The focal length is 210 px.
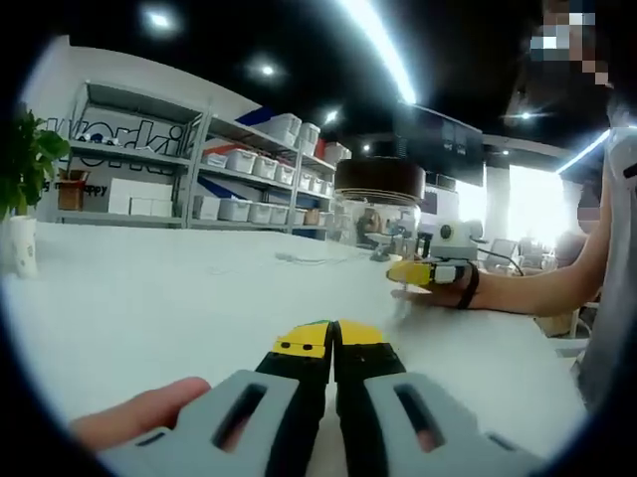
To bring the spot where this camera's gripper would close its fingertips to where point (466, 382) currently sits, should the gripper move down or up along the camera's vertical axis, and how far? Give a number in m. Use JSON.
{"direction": "down", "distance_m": 0.082}

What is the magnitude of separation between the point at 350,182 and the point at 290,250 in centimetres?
58.7

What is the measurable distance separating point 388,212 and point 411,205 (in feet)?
0.074

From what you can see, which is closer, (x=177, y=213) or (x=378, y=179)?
(x=378, y=179)

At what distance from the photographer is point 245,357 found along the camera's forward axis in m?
0.149

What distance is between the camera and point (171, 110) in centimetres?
146.5

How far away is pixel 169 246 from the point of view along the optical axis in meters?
0.463

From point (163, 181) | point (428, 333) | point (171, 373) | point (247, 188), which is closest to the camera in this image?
point (171, 373)

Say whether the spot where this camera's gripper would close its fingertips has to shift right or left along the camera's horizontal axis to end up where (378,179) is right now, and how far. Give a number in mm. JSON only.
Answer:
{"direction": "right", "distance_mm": 43}

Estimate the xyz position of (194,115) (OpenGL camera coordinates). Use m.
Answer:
(-1.404, 1.275, -1.680)

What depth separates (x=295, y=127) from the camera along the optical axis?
9.418 feet

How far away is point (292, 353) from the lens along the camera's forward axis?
79 millimetres

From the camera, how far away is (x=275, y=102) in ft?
10.259

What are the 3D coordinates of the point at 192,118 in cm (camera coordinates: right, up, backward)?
(-148.0, 129.1, -174.9)

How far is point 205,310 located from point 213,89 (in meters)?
3.220

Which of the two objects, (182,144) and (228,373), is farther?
(182,144)

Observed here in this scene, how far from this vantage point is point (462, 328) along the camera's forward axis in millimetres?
228

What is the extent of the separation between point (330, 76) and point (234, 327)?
131.33 inches

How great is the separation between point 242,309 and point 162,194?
184.6cm

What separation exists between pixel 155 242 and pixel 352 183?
606 millimetres

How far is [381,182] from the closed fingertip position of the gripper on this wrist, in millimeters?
104

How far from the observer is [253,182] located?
2.583 metres

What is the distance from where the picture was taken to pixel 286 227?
9.023ft

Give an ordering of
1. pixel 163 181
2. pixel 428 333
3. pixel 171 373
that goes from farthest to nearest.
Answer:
pixel 163 181 → pixel 428 333 → pixel 171 373

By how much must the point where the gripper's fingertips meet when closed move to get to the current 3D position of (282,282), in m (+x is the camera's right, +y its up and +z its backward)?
(-0.077, -0.039, -0.253)

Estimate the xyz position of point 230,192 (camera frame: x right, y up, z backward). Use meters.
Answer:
(-1.327, 0.587, -2.708)

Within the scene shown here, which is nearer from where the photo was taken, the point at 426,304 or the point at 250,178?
the point at 426,304
